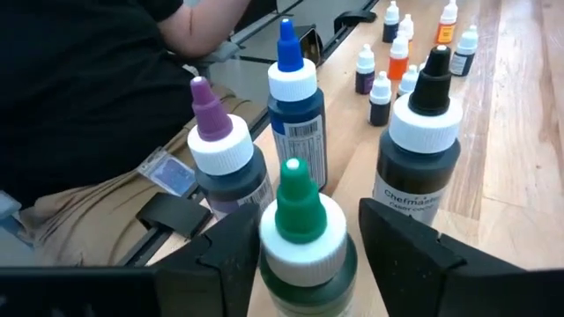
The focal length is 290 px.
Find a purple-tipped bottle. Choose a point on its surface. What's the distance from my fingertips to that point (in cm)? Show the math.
Where the fingertips would meet: pixel (311, 208), depth ≈ 10.9 cm
Purple-tipped bottle: pixel (232, 175), depth ≈ 12.9 cm
Forward = object depth - fingertip depth = 12.9 - 10.9 = 2.0 cm
Right of the fingertips ≈ -3.3 cm
Down from the fingertips ≈ -1.1 cm
Distance = sqrt(forward^2 + right^2 + down^2) = sqrt(2.0^2 + (-3.3)^2 + (-1.1)^2) = 4.0 cm
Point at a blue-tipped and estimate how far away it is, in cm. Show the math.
Pixel: (291, 60)
Edge pixels: (290, 21), (290, 71)
Span in pixels = 71 - 21 = 50 px
Real span ≈ 2.5 cm
Depth = focal length * real span / span in pixels = 290 * 2.5 / 50 = 14.5 cm
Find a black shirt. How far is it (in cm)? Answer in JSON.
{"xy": [97, 98], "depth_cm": 49.7}
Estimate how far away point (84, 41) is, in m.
0.477
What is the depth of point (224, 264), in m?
0.063
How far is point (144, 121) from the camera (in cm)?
55.1
